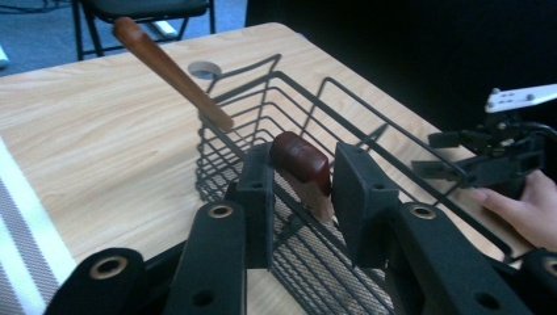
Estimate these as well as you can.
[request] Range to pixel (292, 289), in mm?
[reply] about 244 mm
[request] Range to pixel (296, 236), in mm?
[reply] about 278 mm
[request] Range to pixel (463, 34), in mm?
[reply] about 1020 mm
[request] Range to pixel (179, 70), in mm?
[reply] about 136 mm
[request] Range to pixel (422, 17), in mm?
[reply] about 1090 mm
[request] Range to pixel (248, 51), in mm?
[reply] about 494 mm
